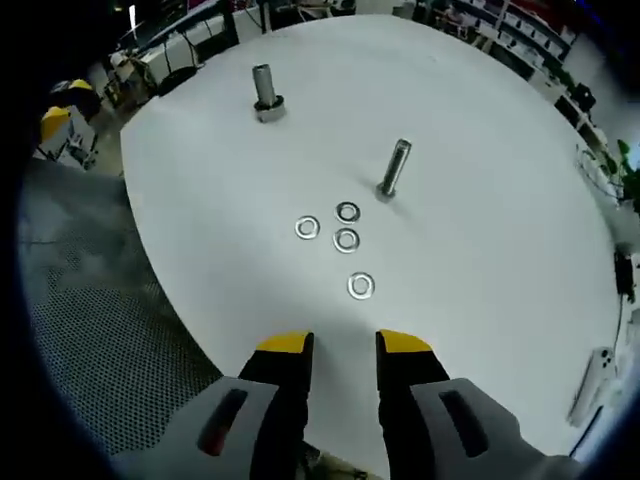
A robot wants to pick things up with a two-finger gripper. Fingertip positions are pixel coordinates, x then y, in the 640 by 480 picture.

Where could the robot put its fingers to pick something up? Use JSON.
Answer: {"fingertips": [[358, 154], [428, 190]]}

